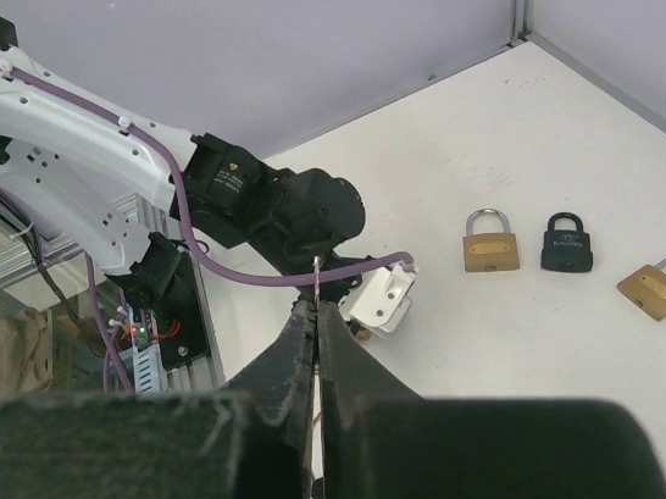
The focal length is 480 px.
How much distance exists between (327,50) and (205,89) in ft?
0.74

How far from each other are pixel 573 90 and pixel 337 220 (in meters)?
0.58

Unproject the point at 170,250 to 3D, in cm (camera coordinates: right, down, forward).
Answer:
(-21.7, 0.2, 62.8)

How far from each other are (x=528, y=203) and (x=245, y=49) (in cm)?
51.4

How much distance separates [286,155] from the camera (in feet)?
2.82

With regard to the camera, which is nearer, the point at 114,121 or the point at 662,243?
the point at 114,121

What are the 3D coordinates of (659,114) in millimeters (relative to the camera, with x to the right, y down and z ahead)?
(480, -199, 704)

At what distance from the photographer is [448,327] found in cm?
58.7

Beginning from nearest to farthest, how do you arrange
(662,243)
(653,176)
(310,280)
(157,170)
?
(157,170) < (310,280) < (662,243) < (653,176)

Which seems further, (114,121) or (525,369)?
(525,369)

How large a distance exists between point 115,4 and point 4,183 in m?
0.35

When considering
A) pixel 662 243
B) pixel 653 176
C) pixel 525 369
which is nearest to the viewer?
pixel 525 369

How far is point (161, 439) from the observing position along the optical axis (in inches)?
1.26

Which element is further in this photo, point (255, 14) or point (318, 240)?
point (255, 14)

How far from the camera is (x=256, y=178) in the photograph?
44.2 centimetres

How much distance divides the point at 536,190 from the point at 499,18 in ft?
1.43

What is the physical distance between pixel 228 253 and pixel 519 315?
0.44 m

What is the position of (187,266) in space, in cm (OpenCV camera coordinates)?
(-22.8, 2.7, 73.7)

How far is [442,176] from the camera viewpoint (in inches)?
28.99

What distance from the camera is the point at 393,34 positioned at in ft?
2.84

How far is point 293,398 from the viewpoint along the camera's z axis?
0.246 ft

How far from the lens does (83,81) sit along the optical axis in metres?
0.74

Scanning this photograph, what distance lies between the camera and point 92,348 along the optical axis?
106.4cm
